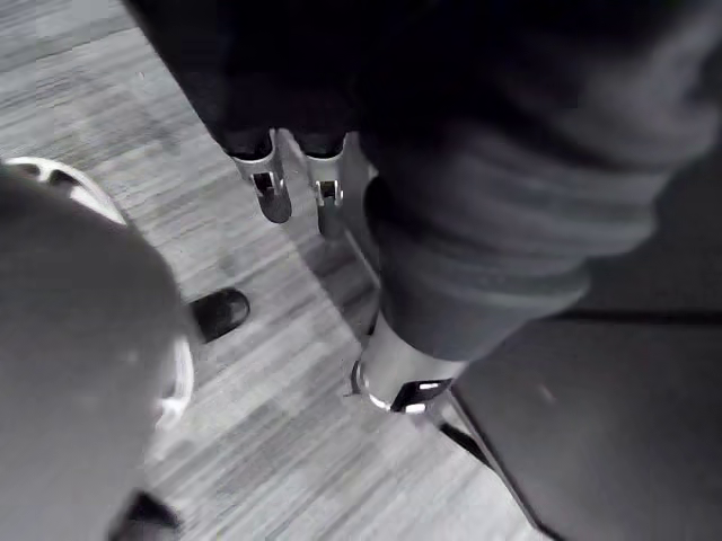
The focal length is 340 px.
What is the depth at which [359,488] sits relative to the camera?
0.63 m

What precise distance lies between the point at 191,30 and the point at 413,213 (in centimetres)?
5.1

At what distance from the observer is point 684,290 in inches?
5.93

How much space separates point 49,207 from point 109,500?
0.248 feet

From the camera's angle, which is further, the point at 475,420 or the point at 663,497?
the point at 475,420

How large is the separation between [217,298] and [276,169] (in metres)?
0.44

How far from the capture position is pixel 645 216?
6.2cm

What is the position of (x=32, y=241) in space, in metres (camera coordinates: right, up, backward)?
(-0.073, 0.009, -0.074)

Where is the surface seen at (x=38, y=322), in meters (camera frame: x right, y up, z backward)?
(-0.069, -0.008, -0.071)

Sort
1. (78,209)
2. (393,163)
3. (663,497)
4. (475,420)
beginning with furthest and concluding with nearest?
1. (475,420)
2. (663,497)
3. (78,209)
4. (393,163)

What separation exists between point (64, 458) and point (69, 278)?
40mm

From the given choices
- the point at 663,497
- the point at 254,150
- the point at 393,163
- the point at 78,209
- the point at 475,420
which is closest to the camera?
the point at 393,163

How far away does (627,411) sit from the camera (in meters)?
0.21

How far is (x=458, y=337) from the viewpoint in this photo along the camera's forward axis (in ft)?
0.30

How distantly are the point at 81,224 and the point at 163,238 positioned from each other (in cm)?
52.4

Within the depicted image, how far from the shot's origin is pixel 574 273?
7.2 centimetres

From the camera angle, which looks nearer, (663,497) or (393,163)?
(393,163)

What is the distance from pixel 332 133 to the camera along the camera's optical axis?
8.6cm

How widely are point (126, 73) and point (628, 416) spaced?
2.491 ft

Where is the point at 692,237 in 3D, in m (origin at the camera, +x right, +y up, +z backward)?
(0.129, 0.018, -0.136)

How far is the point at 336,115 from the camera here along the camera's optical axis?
7.6 centimetres

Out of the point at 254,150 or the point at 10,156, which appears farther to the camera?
the point at 10,156

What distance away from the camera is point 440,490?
0.69 metres
